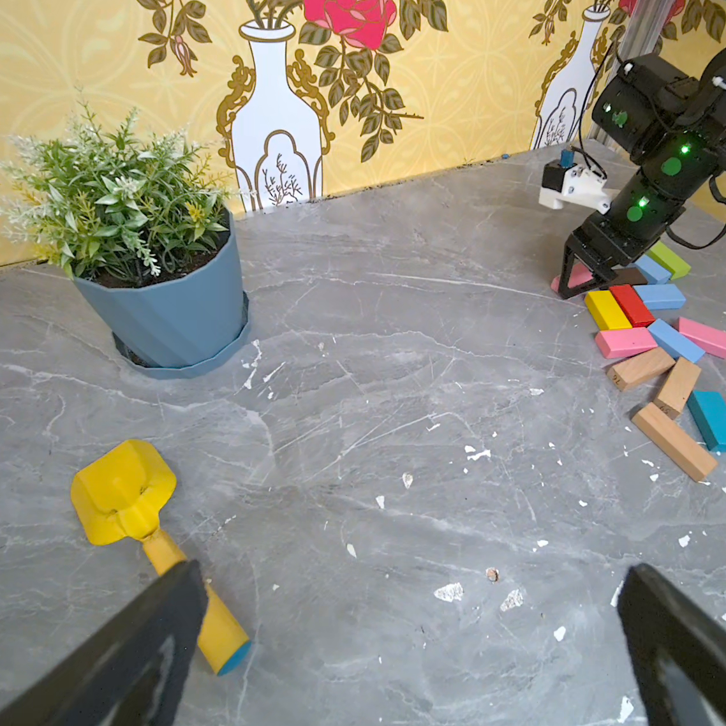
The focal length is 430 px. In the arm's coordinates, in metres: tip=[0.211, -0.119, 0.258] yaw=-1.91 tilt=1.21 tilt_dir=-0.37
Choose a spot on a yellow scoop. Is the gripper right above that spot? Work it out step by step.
Yellow scoop: pixel (123, 494)
Going straight down, the gripper lands at: (371, 697)
Offset right in the picture ≈ -0.195 m
Offset up in the picture ≈ 0.111 m
Picture right, in the arm's axes = (cos(yaw), sin(yaw)) = (cos(-1.91), sin(-1.91)) = (-0.333, -0.943)
Picture up, in the arm's axes = (-sin(yaw), cos(yaw)) = (0.943, -0.333)
Move = offset right × picture right + offset up × picture up = -0.195 × (-0.333, -0.943) + 0.111 × (0.943, -0.333) = (0.170, 0.147) m
New position = tip + move = (0.211, -0.119) + (0.170, 0.147) = (0.381, 0.028) m
Distance to move = √(0.170² + 0.147²) = 0.225 m
Lined up (within 0.02 m)? 0.225 ≥ 0.02, so no
